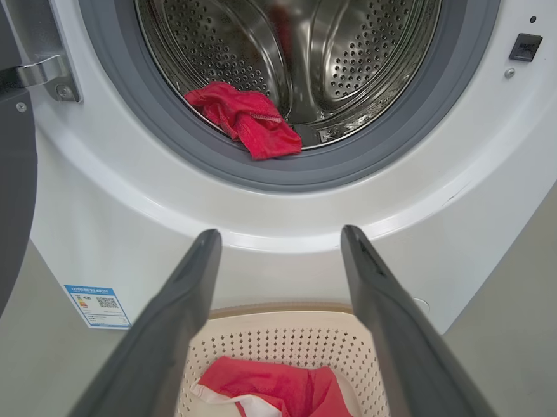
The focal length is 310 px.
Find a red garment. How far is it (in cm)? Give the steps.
Pixel: (241, 111)
Endpoints: (209, 84), (291, 153)
Apparent size = sqrt((291 - 209)**2 + (153 - 84)**2) = 107 px
Real size ~ 12.5 cm
Distance from the camera = focal length * real size / apparent size = 310 * 12.5 / 107 = 36.2 cm
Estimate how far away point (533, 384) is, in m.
0.446
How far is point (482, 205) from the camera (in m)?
0.329
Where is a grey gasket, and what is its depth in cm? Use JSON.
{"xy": [337, 164], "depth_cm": 31.3}
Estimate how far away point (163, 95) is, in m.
0.288
